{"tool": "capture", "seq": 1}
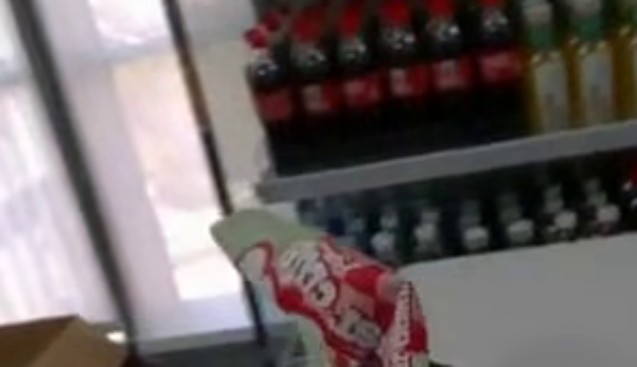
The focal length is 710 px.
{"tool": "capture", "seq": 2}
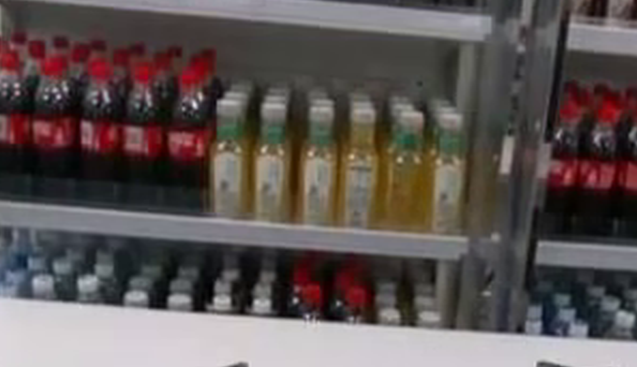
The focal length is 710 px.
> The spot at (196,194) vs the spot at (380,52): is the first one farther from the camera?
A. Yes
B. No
B
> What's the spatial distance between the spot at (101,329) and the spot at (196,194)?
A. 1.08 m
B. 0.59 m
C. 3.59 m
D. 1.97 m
B
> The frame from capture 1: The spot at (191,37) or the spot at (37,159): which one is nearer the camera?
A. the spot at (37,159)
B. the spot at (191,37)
B
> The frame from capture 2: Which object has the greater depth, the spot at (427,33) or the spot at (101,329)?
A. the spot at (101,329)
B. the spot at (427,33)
B
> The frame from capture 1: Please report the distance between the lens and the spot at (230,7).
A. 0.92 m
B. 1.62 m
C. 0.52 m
B
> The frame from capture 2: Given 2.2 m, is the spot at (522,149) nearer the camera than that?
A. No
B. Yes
B
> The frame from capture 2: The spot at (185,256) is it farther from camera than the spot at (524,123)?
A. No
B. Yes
B
